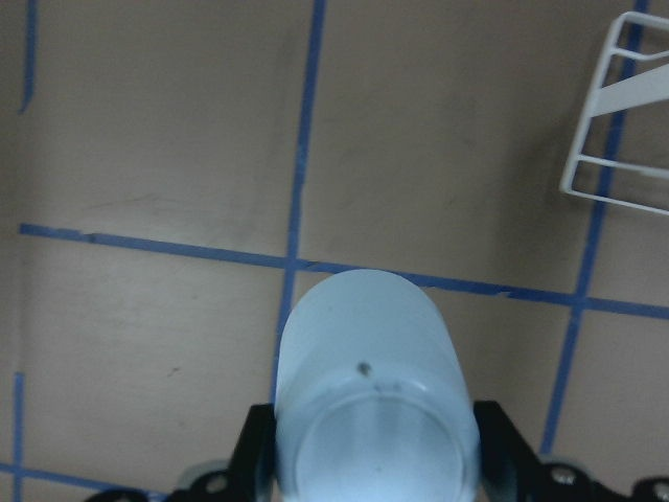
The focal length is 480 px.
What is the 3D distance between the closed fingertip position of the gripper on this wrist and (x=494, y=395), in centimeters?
29.5

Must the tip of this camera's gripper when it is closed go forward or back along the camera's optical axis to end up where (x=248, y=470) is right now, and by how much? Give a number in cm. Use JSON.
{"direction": "back", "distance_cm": 4.3}

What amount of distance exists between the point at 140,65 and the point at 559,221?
0.366 metres

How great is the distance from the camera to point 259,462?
0.402 ft

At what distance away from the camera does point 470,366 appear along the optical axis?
41.6 cm

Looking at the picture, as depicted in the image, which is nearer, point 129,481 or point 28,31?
point 28,31

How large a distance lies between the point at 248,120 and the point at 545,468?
0.345 metres

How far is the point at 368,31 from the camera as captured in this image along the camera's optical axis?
1.258 feet

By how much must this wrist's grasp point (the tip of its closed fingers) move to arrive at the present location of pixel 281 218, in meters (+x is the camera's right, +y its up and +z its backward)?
(-0.060, 0.085, -0.244)

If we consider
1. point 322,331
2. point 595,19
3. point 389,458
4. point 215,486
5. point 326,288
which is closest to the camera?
point 215,486

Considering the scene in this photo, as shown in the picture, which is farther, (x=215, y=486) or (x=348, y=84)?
(x=348, y=84)

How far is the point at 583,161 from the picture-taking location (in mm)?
392

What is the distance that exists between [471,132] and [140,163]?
0.274 meters

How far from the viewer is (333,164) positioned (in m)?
0.397

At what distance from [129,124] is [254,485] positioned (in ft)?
1.171

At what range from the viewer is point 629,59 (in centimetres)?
38.2

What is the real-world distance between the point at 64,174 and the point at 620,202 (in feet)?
1.507

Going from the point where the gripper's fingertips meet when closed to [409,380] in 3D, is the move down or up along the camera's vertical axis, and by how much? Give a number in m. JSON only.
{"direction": "up", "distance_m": 0.025}

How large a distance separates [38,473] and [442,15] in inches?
20.91

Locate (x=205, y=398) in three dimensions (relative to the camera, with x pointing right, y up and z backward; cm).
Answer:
(-11.9, -13.3, -42.5)

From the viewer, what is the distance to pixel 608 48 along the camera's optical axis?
1.248ft

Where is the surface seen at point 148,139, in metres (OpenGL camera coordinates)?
(-0.158, 0.089, -0.398)

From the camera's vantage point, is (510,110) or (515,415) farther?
(515,415)

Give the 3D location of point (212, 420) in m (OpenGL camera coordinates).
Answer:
(-0.113, -0.153, -0.428)

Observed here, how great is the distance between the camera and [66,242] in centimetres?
41.1

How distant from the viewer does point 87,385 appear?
0.426 meters

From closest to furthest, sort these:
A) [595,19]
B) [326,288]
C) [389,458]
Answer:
[389,458] < [326,288] < [595,19]
